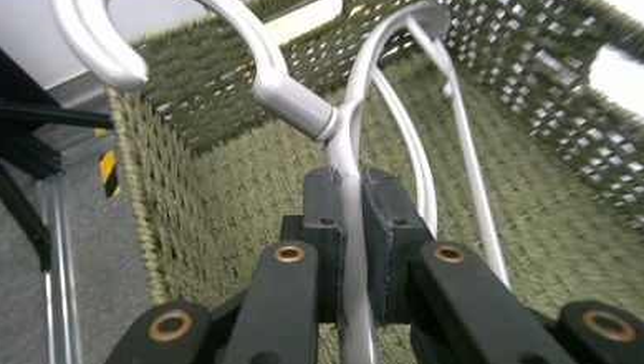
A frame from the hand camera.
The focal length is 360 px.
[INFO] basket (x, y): (209, 169)
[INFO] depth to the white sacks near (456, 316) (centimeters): Can't see any white sacks.
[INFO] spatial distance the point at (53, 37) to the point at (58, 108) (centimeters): 24.0
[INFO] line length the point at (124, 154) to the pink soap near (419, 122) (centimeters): Not in frame.
